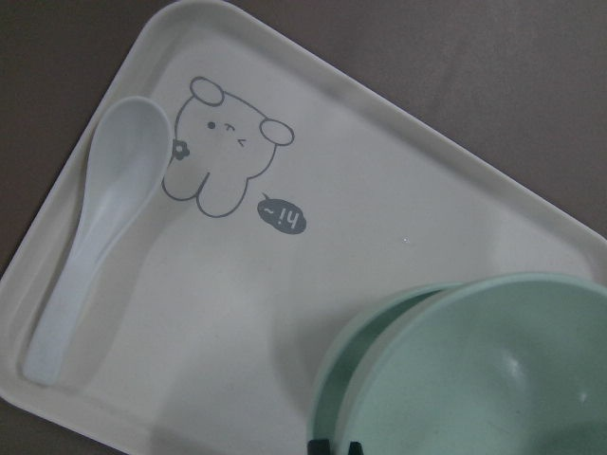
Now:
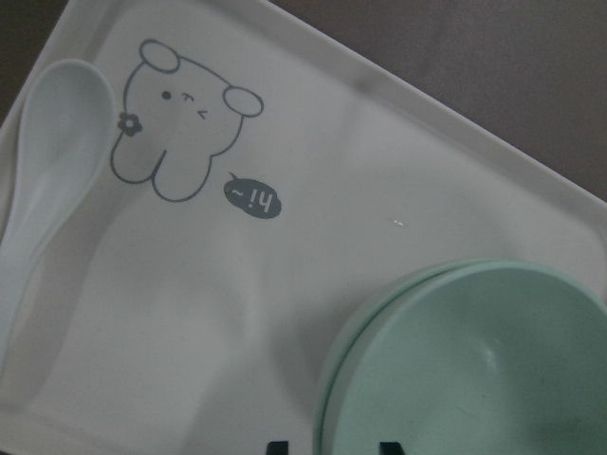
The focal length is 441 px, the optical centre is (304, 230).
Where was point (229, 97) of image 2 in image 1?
[264, 128]
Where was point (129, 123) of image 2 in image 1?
[179, 148]
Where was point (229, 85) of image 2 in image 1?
[265, 118]
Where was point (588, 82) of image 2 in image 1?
[581, 121]
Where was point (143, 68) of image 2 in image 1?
[192, 102]
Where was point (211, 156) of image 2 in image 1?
[248, 179]
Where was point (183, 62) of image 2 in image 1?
[227, 97]
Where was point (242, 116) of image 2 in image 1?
[275, 144]
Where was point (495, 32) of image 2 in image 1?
[499, 75]
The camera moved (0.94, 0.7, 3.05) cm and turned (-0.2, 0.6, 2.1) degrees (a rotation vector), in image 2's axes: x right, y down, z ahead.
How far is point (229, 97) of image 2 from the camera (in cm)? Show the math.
In image 1: (264, 128)
Lens distortion: small
With the camera's turn undone = (264, 128) rotated by (0.2, -0.6, -2.1) degrees = (256, 128)
Shift in y = 128 - 97 = 31 px
Pixels from centre = 128 - 230 = -102 px
Depth = (focal length × move down - pixels from centre × move ahead) / shift = (441 × 0.7 - (-102) × 3.05) / 31 = (308.7 - (-311.1)) / 31 = 619.8 / 31 = 20.0 cm
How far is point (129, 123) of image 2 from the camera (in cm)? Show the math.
In image 1: (179, 148)
Lens distortion: small
With the camera's turn undone = (179, 148) rotated by (0.2, -0.6, -2.1) degrees = (171, 151)
Shift in x = 171 - 129 = 42 px
Pixels from centre = 171 - 304 = -133 px
Depth = (focal length × move right - pixels from centre × move ahead) / shift = (441 × 0.94 - (-133) × 3.05) / 42 = (414.54 - (-405.65)) / 42 = 820.19 / 42 = 19.5 cm
